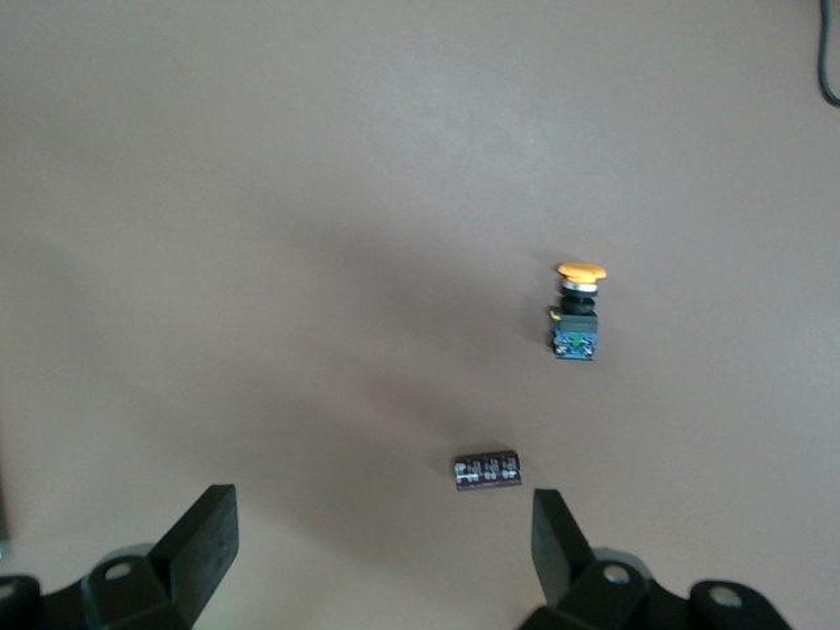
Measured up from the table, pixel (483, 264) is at 0.0 centimetres.
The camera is 45.4 centimetres above the table.
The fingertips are 30.9 centimetres off the table.
